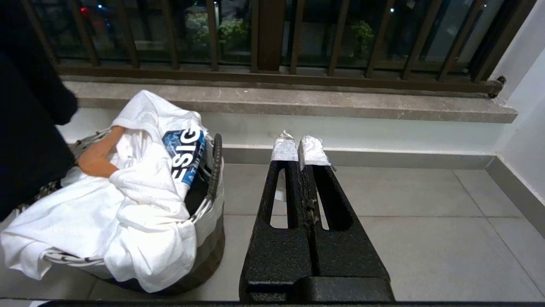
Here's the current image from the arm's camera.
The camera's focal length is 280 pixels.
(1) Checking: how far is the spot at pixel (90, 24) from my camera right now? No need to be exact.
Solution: 81 centimetres
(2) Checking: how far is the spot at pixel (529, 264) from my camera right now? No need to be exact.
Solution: 77 centimetres
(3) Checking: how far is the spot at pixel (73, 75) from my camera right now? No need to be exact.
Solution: 86 centimetres
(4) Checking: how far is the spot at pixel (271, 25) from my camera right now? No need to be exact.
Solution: 81 centimetres
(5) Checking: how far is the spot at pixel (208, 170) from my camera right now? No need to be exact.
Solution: 57 centimetres
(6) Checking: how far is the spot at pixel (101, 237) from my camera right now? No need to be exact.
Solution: 45 centimetres
